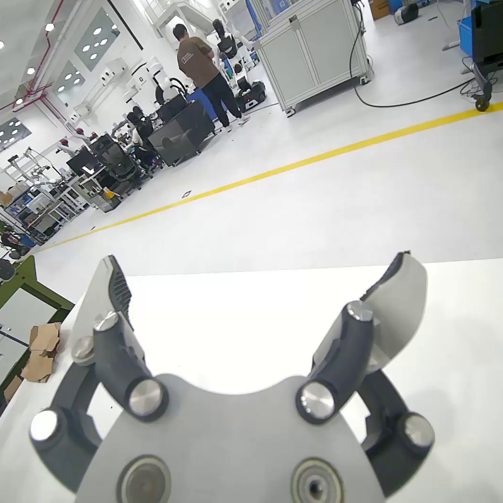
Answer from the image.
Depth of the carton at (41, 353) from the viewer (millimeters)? 543mm
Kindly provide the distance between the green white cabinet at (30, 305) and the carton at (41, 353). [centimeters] 69.6cm
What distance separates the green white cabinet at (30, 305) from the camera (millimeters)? 1025mm
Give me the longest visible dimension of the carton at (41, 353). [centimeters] 14.8cm
